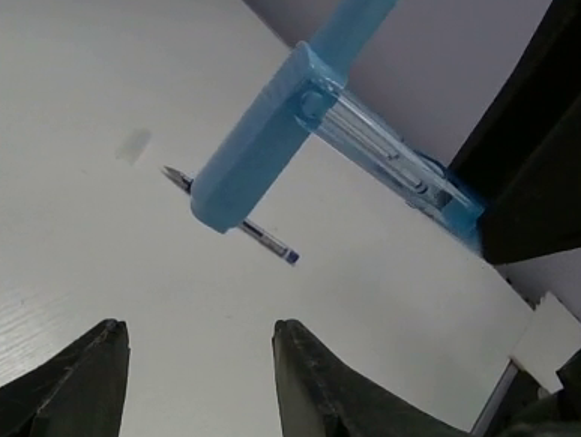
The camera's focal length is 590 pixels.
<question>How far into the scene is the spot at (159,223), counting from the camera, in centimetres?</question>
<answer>Around 44.1 centimetres</answer>
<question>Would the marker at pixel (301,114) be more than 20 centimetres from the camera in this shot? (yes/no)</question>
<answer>No</answer>
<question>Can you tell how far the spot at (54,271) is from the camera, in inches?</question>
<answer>Around 14.0 inches</answer>
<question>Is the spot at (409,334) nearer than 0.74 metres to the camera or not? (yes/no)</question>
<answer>Yes</answer>
